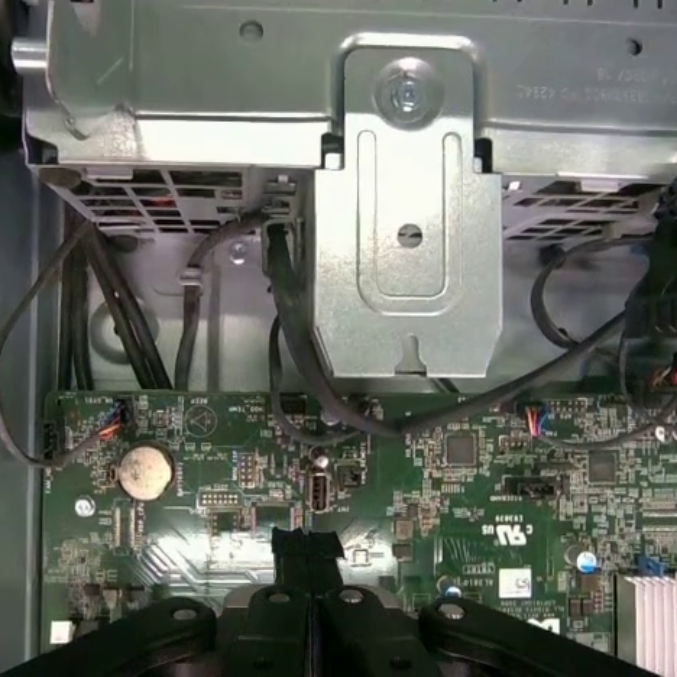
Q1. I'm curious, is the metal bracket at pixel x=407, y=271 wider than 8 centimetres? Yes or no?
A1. No

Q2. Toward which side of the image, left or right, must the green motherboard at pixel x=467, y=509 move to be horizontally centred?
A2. Left

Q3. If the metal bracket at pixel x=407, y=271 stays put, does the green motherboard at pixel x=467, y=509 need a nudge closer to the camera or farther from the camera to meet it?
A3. Closer

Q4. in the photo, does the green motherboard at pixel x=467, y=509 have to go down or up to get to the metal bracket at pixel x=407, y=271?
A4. Up

